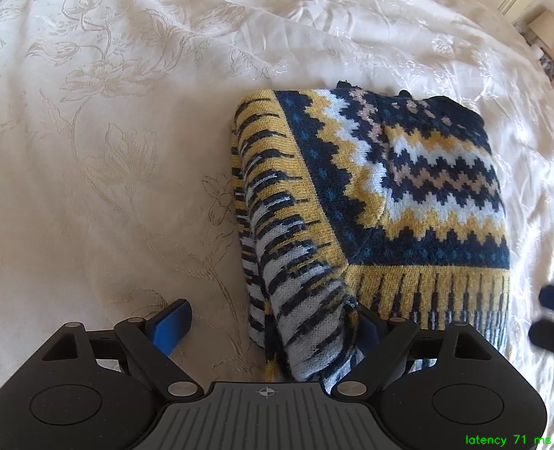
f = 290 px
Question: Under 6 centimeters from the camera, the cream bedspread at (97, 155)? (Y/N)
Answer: N

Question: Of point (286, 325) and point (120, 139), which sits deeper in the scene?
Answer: point (120, 139)

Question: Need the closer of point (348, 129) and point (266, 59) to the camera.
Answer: point (348, 129)

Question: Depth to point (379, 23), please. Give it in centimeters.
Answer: 30.0

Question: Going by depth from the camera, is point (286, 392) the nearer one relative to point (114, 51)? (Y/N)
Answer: Y

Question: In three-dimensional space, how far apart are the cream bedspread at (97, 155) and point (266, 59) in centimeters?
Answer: 14.5

